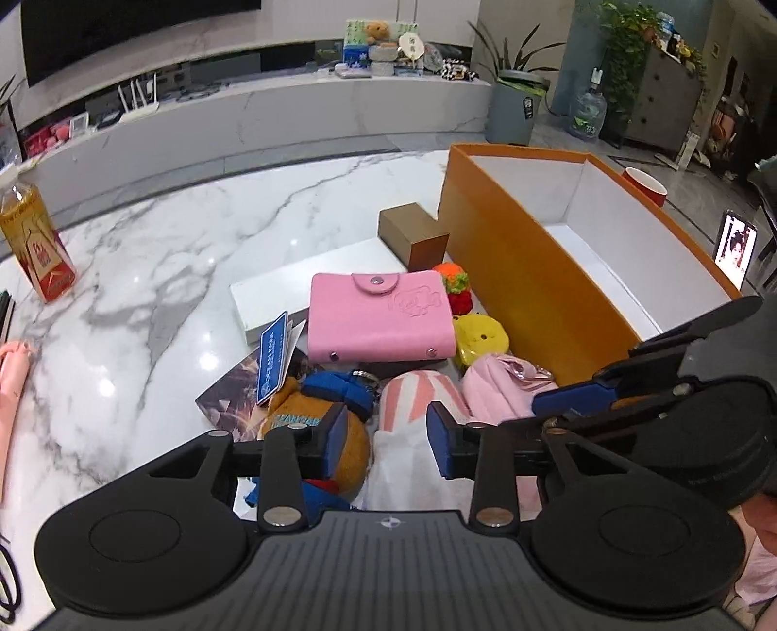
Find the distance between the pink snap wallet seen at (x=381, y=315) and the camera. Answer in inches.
9.6 inches.
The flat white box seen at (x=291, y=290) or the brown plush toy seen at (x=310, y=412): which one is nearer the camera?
The brown plush toy, by the look of it.
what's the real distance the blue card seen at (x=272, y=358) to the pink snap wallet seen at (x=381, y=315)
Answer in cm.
My estimate is 8.0 centimeters.
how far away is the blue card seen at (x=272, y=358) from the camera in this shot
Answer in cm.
That's 22.4 centimeters.
